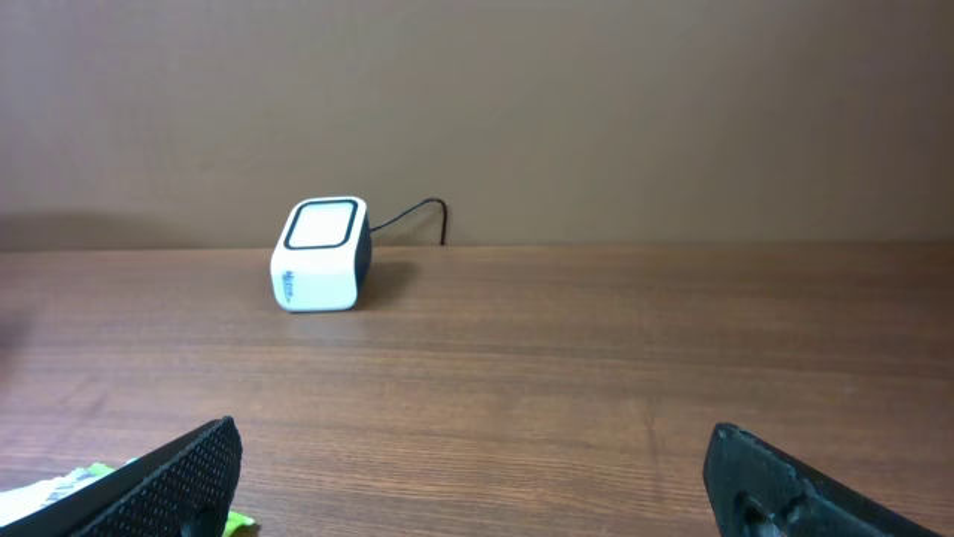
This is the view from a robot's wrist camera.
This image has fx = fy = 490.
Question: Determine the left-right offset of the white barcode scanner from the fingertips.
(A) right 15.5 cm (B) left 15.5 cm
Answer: (B) left 15.5 cm

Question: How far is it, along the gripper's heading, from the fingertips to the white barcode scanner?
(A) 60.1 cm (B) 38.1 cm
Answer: (B) 38.1 cm

